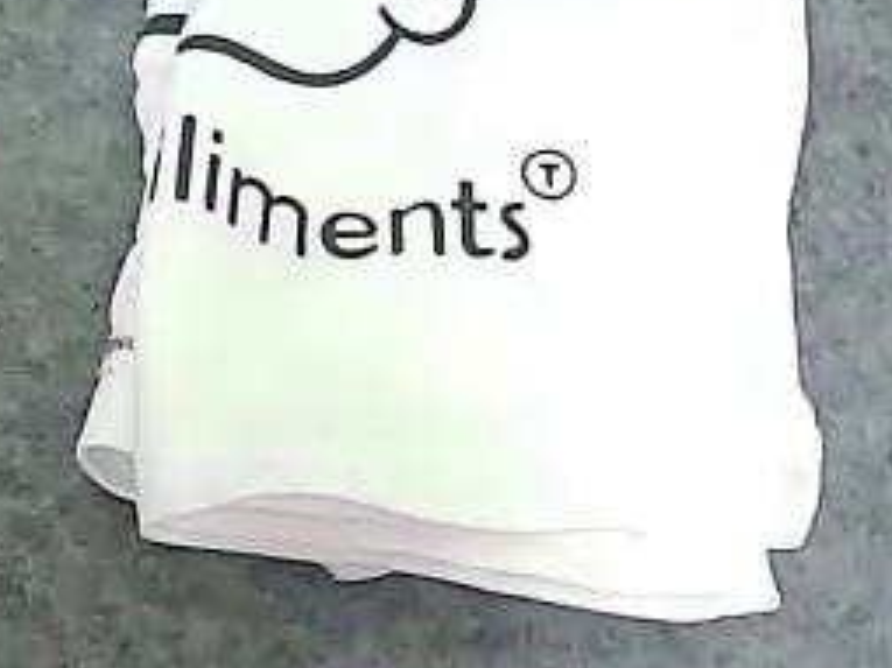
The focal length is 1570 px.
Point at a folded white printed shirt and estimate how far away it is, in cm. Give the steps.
Location: (498, 285)
Endpoints: (141, 171), (789, 262)
Size in pixels = √((789 - 141)² + (262 - 171)²) = 654 px
True size ≈ 14.1 cm
Depth = focal length · true size / size in pixels = 1570 · 14.1 / 654 = 33.8 cm
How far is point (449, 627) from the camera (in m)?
0.33
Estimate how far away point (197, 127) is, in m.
0.31
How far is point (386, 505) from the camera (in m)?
0.29
